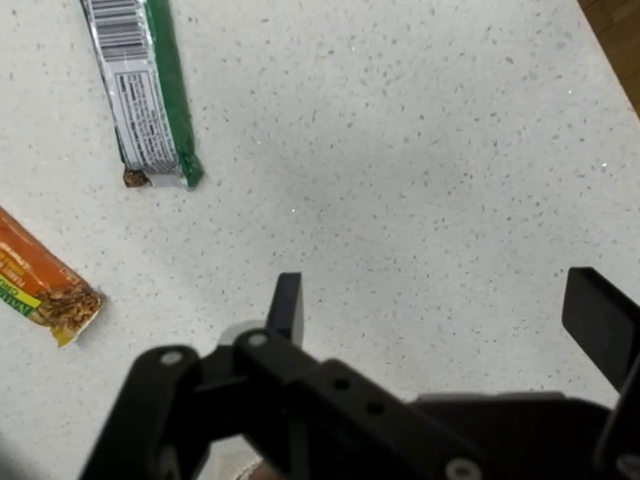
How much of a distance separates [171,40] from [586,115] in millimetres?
235

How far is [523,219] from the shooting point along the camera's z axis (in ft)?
0.963

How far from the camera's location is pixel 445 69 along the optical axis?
26.8 cm

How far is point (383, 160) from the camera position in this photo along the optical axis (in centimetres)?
29.5

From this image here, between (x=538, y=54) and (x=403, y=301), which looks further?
(x=403, y=301)

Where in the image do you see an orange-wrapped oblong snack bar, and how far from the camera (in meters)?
(15,264), 0.349 meters

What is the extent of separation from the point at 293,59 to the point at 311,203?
0.087 meters

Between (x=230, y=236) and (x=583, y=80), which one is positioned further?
(x=230, y=236)

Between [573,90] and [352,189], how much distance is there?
0.135 m

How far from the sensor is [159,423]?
0.090 metres

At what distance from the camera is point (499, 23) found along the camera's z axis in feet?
0.834

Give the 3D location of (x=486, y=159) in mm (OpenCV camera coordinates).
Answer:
(98, -47, 283)

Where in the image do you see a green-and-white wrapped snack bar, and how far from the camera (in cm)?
[145,94], 28.1 cm

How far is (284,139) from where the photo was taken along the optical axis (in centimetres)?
30.0

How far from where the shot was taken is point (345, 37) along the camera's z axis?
27.1 cm

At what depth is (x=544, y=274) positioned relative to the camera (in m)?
0.305

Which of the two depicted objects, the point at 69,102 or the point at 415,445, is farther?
the point at 69,102

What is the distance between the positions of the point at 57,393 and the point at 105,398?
0.147 feet

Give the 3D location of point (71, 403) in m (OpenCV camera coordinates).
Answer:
(-0.216, 0.142, 0.435)
